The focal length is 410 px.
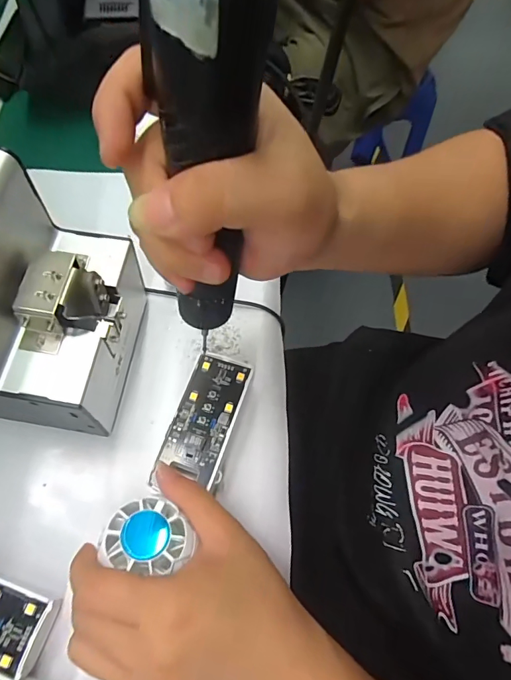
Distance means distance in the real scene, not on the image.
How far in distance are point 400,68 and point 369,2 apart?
14.6 centimetres

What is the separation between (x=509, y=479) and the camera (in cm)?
27.6

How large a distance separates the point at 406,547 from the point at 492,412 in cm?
13.0

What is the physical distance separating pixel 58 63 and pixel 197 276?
39.1 cm

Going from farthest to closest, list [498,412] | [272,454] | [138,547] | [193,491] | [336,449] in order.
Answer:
1. [336,449]
2. [272,454]
3. [498,412]
4. [193,491]
5. [138,547]

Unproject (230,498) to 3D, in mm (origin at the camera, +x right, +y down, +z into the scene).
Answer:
(-19, 115, 292)

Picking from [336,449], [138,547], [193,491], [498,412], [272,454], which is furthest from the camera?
[336,449]

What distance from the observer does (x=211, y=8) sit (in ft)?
0.389

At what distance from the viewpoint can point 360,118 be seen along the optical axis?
2.924ft

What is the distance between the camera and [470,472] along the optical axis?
0.996 feet

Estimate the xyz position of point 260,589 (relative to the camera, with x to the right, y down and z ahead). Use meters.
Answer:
(0.002, 0.139, 0.223)

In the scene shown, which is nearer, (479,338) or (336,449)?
(479,338)

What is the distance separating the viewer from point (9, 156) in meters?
0.229

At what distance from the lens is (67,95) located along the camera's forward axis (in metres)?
0.443

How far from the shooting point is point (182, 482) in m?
0.253

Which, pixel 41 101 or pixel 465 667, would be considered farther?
pixel 41 101

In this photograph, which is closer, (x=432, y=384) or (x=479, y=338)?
(x=479, y=338)

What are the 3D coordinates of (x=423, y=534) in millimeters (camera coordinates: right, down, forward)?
(126, 151, 326)

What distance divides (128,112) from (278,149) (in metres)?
0.058

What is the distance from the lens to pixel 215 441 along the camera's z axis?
28.3cm

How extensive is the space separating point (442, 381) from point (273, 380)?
4.86 inches

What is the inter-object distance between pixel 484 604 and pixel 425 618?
5.2 cm

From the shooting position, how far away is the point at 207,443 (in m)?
0.282
